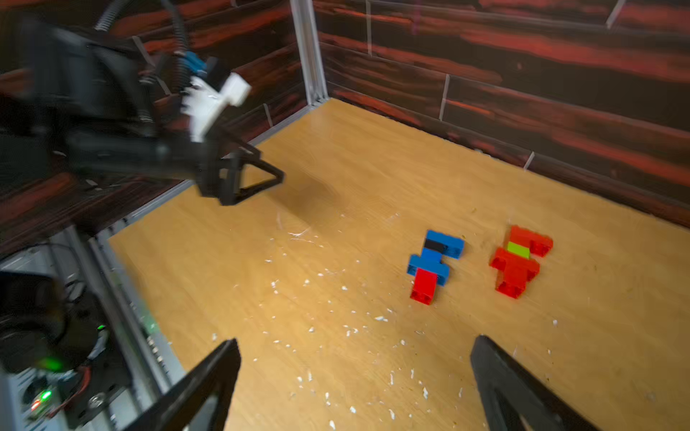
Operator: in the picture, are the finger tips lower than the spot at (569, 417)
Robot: no
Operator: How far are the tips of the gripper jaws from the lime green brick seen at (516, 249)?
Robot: 406 millimeters
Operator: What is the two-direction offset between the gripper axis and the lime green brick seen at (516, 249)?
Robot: 270 millimeters right, 137 millimeters down
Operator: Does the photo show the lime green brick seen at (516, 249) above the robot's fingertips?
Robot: yes
